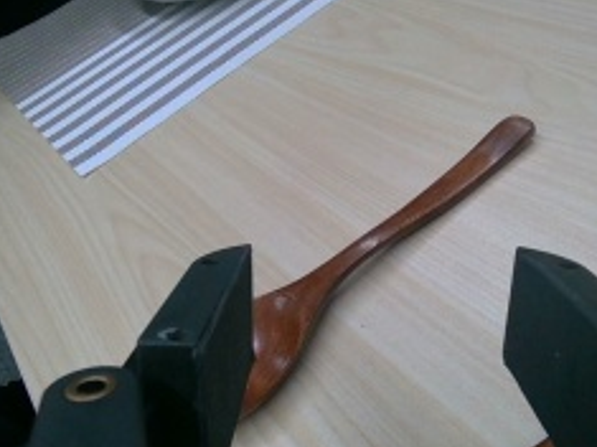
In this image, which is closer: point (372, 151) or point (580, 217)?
Point (580, 217)
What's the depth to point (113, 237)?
~10.7 in
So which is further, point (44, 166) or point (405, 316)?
Point (44, 166)
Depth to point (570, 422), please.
~3.1 in
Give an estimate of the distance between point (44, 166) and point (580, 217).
~11.9 in
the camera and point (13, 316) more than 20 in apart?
Nope
